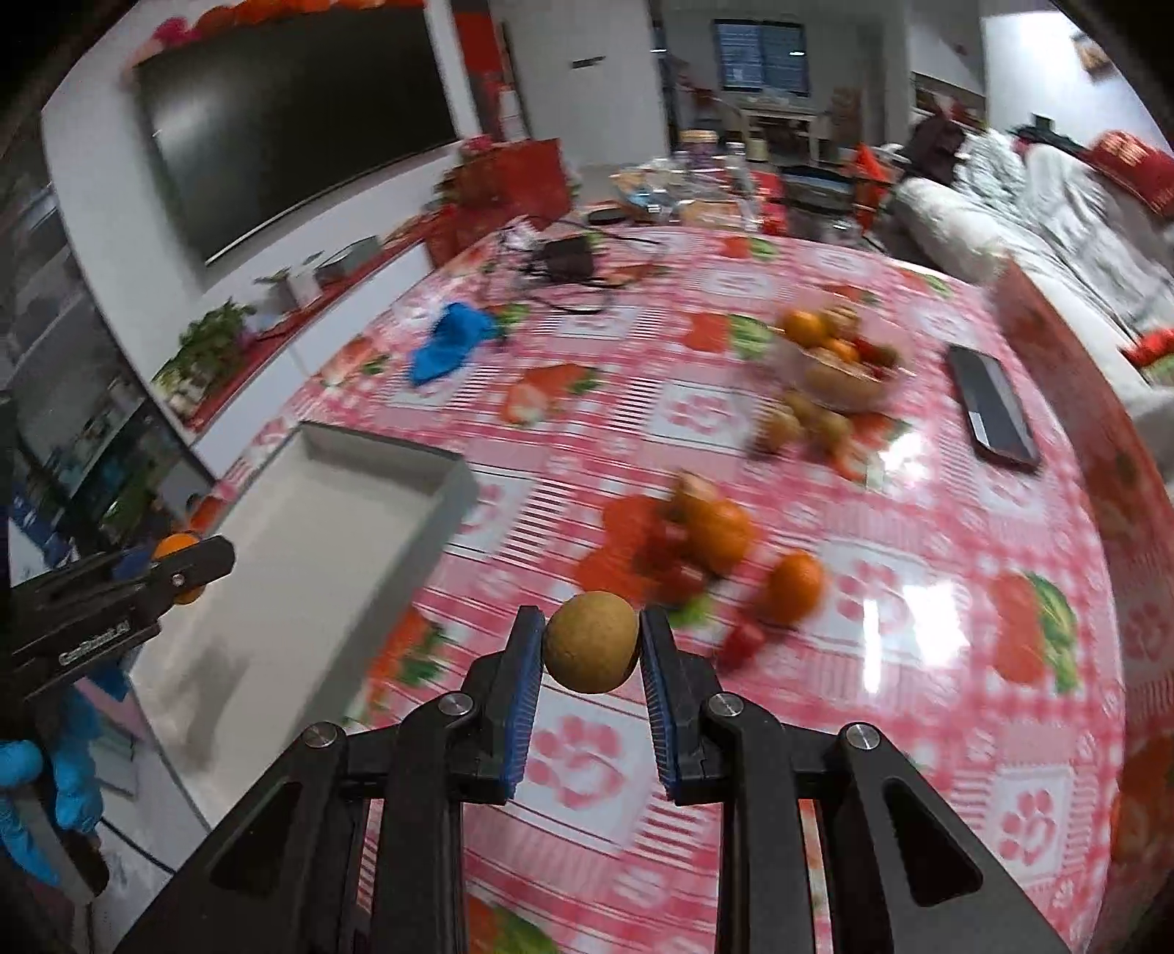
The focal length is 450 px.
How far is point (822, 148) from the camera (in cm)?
344.4
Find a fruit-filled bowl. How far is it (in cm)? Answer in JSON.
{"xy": [844, 366], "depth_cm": 26.6}
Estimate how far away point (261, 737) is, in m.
0.193
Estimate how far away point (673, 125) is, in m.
3.486
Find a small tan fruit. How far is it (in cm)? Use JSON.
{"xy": [591, 643], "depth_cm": 10.1}
